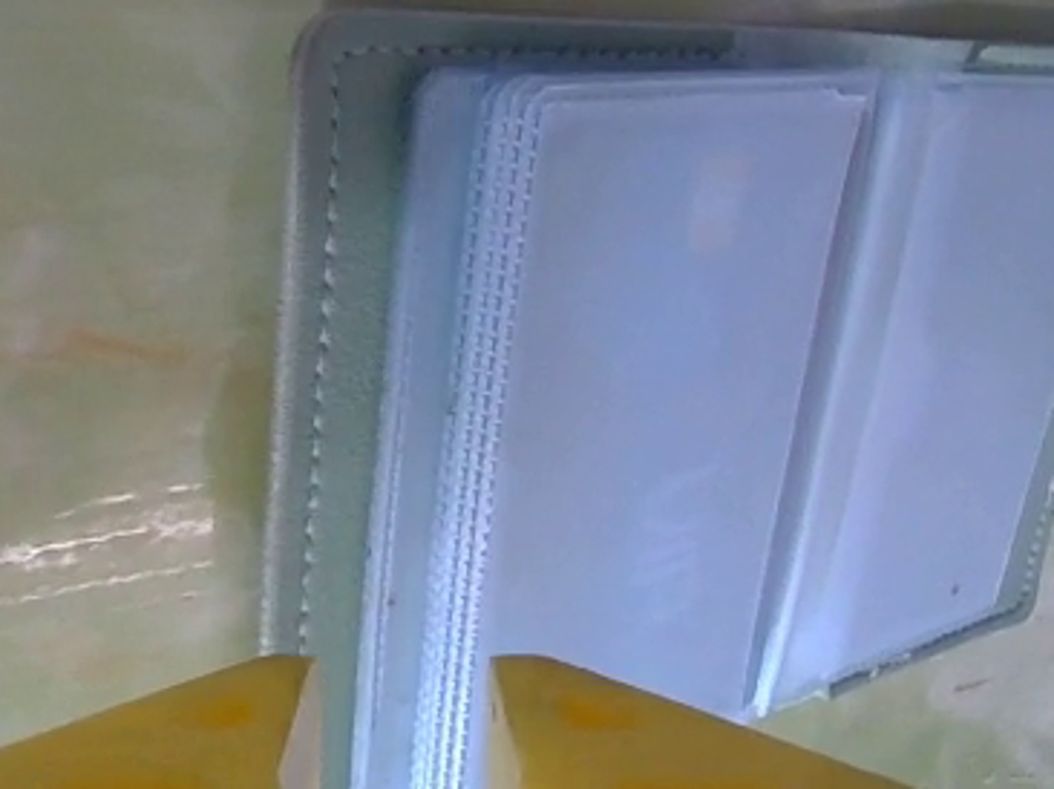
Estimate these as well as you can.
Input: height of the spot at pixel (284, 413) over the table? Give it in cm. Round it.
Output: It's 0 centimetres up.
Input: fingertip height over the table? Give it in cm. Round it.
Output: The drop is 3 centimetres.
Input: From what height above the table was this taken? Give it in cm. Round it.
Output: The camera is at 9 centimetres.
